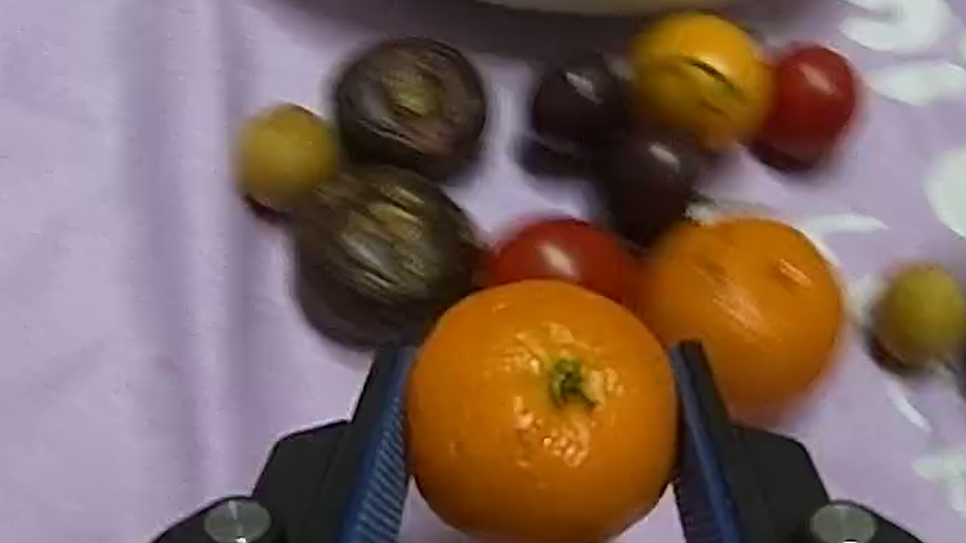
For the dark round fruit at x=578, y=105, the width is 2.7 cm.
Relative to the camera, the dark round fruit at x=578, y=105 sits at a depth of 20.1 cm.
